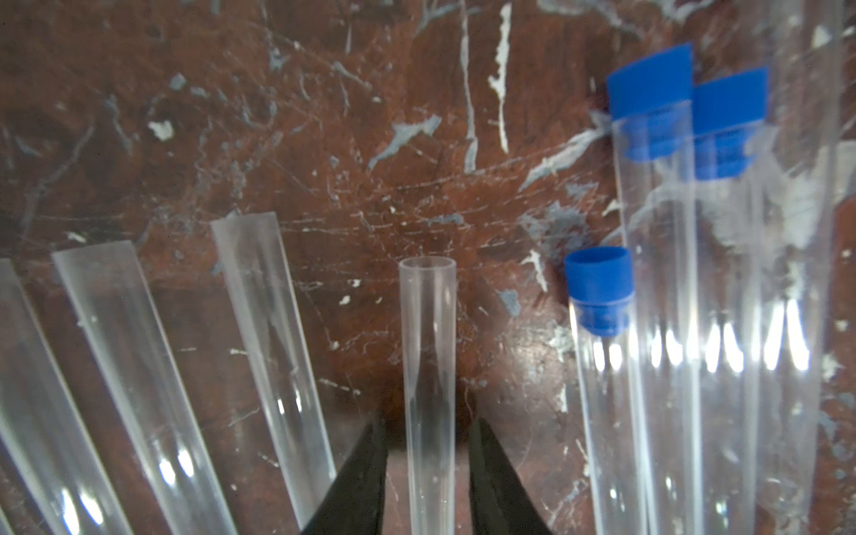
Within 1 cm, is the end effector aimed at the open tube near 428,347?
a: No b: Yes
a: No

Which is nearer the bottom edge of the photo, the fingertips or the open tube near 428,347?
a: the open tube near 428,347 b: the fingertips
b: the fingertips

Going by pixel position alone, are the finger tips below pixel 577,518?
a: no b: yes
a: no

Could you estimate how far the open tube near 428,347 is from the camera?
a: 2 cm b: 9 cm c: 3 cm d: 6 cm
b: 9 cm

